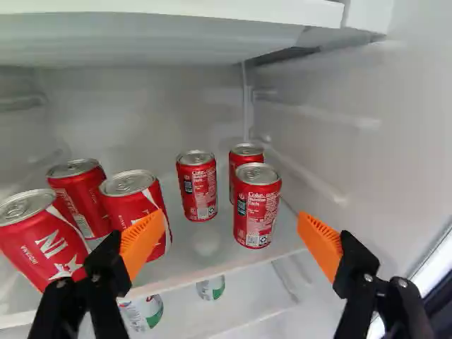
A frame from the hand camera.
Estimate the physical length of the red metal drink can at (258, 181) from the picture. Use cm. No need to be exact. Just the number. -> 11
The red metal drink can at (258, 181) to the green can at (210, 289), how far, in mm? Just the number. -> 245
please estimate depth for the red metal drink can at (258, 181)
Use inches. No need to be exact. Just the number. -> 7
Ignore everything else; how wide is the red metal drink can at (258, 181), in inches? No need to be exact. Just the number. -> 2
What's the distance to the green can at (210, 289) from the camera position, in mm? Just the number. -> 307
